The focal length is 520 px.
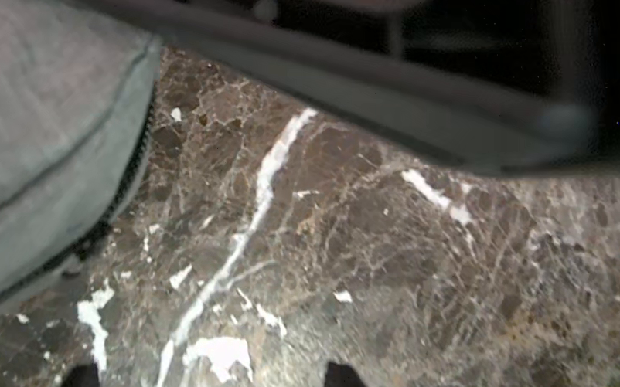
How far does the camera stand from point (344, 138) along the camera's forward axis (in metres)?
0.24

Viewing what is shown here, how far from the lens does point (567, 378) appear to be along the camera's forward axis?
0.29m

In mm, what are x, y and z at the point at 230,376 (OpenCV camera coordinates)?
(-33, 66, 217)

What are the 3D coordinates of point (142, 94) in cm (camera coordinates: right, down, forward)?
(-2.6, -1.4, 7.5)

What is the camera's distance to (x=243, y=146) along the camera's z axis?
220 millimetres

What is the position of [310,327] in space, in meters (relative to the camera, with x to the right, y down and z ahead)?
(-0.003, 0.050, 0.231)

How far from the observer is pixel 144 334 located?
202 millimetres

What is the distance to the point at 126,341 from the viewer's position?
0.653ft

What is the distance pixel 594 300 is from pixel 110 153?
0.28 m

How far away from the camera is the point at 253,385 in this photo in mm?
220

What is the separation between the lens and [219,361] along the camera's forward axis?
215 mm

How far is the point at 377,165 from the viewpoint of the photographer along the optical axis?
24.8 centimetres

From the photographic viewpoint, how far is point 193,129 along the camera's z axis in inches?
8.31
